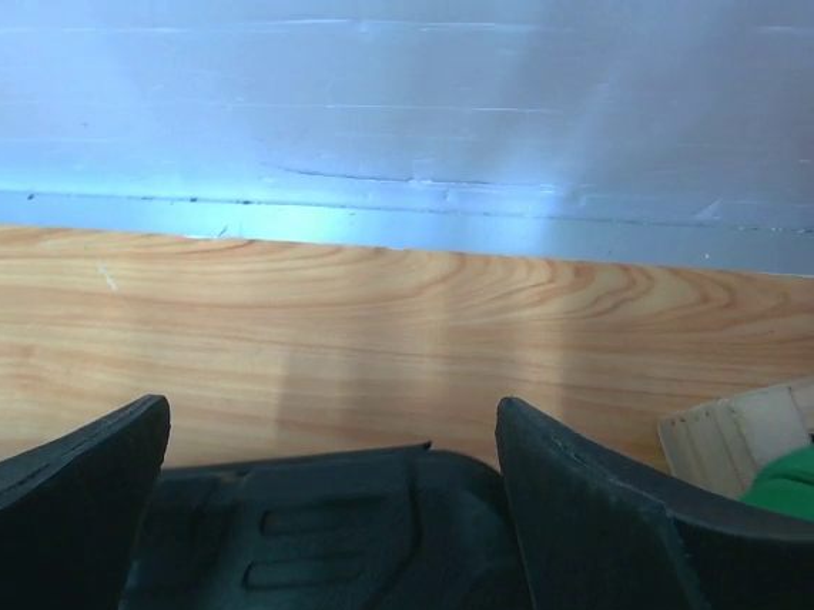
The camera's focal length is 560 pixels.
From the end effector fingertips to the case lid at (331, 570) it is 4.0 centimeters.
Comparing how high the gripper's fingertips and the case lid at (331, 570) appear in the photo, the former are higher.
